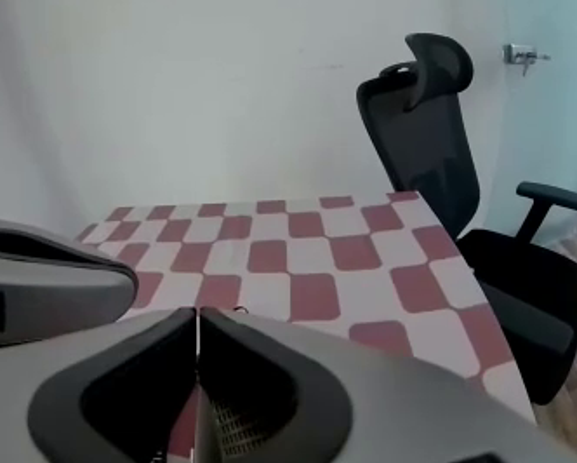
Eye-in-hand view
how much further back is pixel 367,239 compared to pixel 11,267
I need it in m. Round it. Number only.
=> 0.40
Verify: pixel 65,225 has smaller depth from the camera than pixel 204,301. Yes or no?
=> no
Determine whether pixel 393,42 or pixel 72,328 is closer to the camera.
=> pixel 72,328
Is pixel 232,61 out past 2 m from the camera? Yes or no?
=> no
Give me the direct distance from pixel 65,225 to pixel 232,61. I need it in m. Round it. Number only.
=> 1.45
